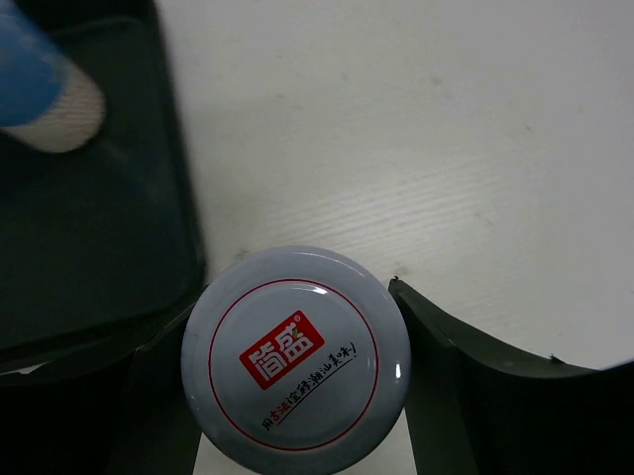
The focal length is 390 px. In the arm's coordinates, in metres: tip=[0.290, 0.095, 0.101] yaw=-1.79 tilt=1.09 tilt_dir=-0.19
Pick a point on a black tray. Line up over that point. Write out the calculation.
Black tray: at (102, 259)
Going straight down, the gripper lands at: (305, 291)
Offset right in the image ≈ -0.134 m
Offset up in the image ≈ 0.028 m
Image right, in the arm's axes = (cos(yaw), sin(yaw)) = (cos(-1.79), sin(-1.79)) = (-0.217, -0.976)
Image up, in the arm's axes = (-sin(yaw), cos(yaw)) = (0.976, -0.217)
Move = offset right * image right + offset up * image up = -0.134 * (-0.217, -0.976) + 0.028 * (0.976, -0.217) = (0.056, 0.125) m
New position = tip + move = (0.290, 0.095) + (0.056, 0.125) = (0.346, 0.220) m
Distance to move = sqrt(0.056^2 + 0.125^2) = 0.137 m
Lined up already (within 0.02 m)? 0.137 >= 0.02, so no
